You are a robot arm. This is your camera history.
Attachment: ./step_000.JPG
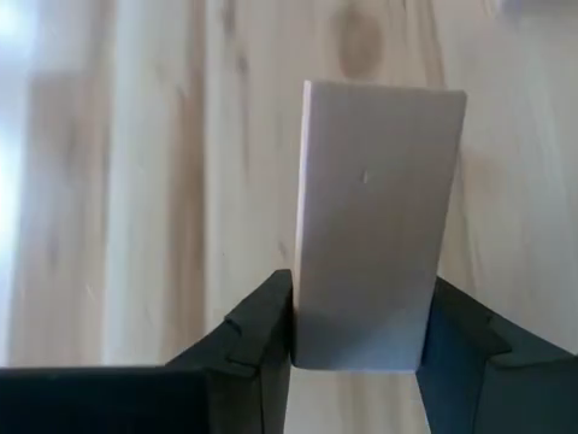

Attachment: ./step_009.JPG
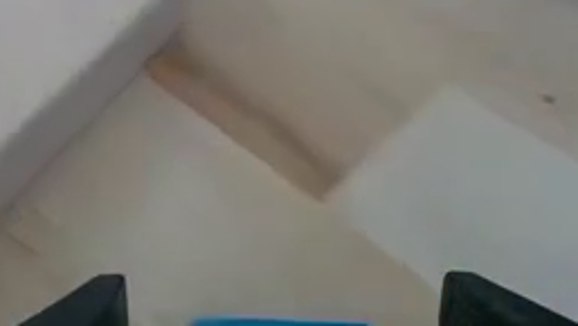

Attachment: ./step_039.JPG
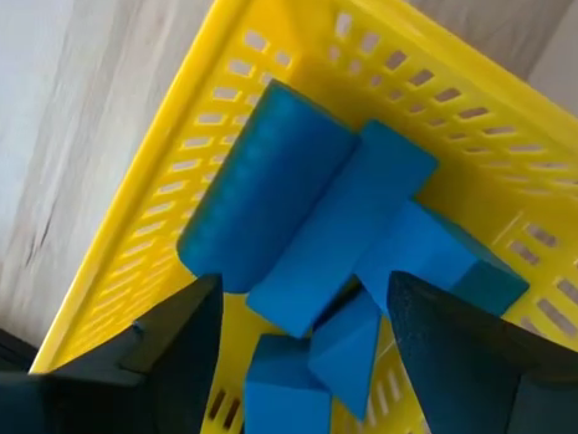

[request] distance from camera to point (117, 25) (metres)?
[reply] 0.136
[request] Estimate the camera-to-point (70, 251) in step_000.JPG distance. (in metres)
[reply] 0.170
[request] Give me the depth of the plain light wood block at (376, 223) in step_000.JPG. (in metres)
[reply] 0.075
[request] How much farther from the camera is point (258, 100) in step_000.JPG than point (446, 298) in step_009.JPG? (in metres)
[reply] 0.056
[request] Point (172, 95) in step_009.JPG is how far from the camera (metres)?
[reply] 0.148
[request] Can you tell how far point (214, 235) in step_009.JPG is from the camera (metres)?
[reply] 0.128
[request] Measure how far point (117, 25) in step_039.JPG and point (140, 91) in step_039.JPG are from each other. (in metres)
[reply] 0.023
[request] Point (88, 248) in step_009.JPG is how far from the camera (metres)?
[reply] 0.123
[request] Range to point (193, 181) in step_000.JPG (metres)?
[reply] 0.163
